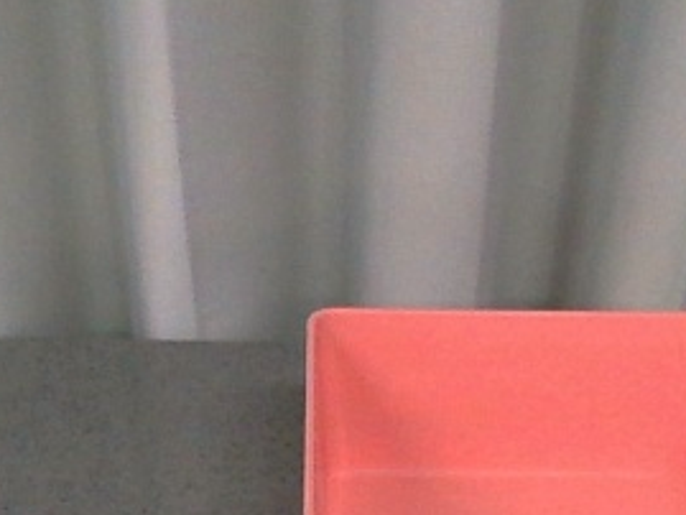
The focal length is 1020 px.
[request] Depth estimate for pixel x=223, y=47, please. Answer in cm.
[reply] 62.9 cm
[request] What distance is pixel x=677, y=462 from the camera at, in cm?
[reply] 57.8 cm
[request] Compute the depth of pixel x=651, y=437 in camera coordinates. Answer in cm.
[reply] 57.1 cm
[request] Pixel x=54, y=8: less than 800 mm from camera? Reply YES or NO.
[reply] YES
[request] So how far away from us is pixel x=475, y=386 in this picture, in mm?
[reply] 556 mm
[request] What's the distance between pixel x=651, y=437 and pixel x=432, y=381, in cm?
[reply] 13.1 cm
